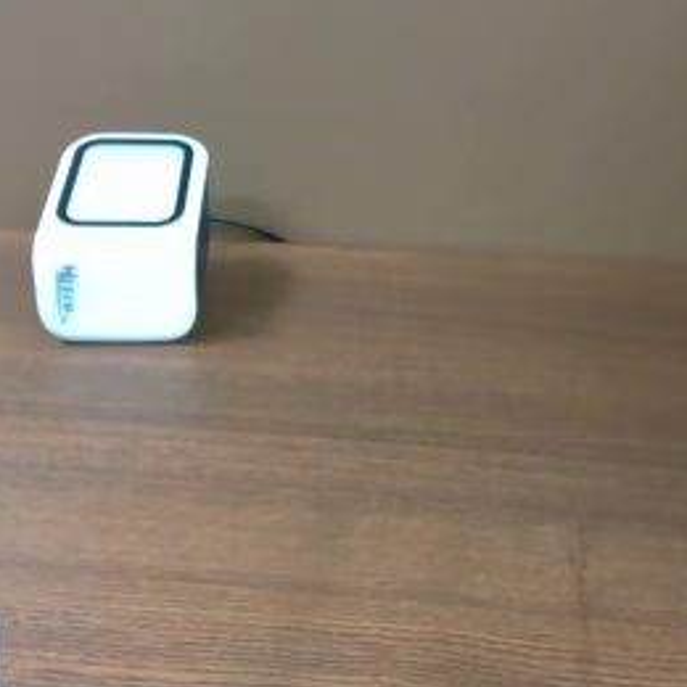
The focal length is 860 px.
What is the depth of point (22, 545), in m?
0.35
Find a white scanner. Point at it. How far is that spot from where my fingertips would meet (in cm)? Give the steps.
Where the fingertips would meet: pixel (407, 634), depth ≈ 9.5 cm
White scanner: pixel (120, 231), depth ≈ 48.0 cm
Ahead = object depth - fingertip depth = 48.0 - 9.5 = 38.5 cm
Right of the fingertips ≈ -16.2 cm
Down from the fingertips ≈ -8.4 cm
Total distance = √(ahead² + right² + down²) = √(38.5² + (-16.2)² + (-8.4)²) = 42.6 cm
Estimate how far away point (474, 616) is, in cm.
32.4
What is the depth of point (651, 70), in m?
0.57
